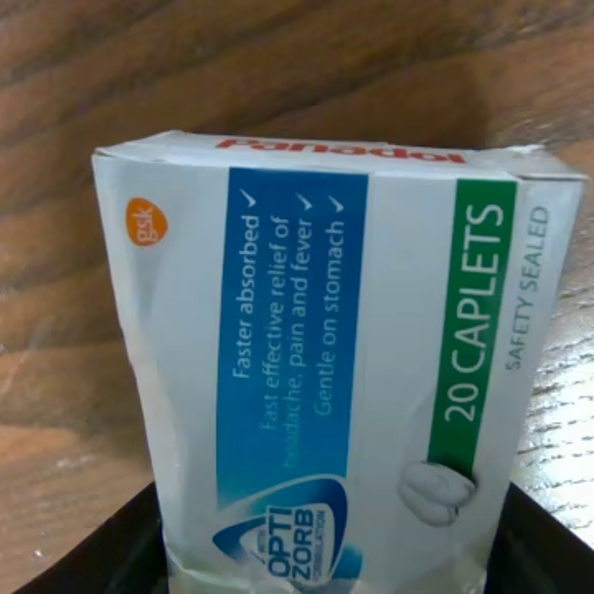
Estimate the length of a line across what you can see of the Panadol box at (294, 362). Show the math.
Real size ≈ 4.4 cm
Edge pixels: (133, 361), (537, 364)
Size in the image = √((537 − 133)² + (364 − 361)²) = 404 px
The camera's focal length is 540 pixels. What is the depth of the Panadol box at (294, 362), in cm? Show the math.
Depth = focal length × real size ÷ size in the image = 540 × 4.4 ÷ 404 = 5.9 cm
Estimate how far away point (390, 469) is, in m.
0.061
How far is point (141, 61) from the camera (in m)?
0.085
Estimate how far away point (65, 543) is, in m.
0.120
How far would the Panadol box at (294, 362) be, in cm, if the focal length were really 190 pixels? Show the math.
Depth = focal length × real size ÷ size in the image = 190 × 4.4 ÷ 404 = 2.1 cm
